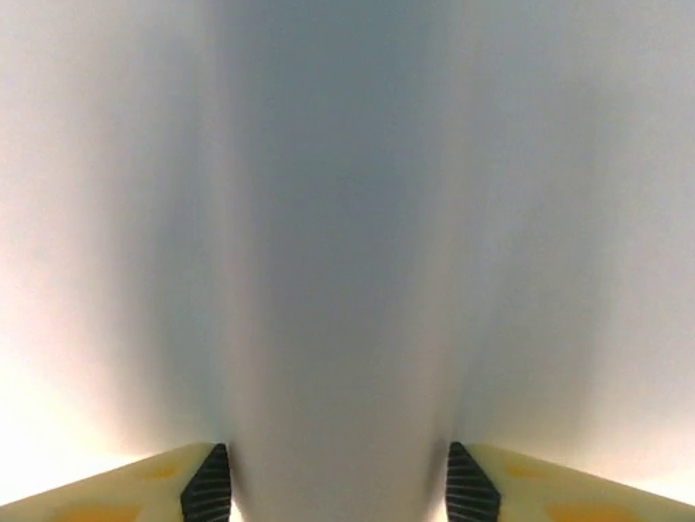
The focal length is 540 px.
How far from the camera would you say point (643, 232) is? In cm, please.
8.3 cm
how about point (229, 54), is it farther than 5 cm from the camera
yep
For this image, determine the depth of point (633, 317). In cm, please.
8.7 cm
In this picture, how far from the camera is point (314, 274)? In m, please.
0.084 m
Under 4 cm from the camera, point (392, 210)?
nope
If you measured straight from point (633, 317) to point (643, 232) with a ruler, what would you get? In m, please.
0.014 m
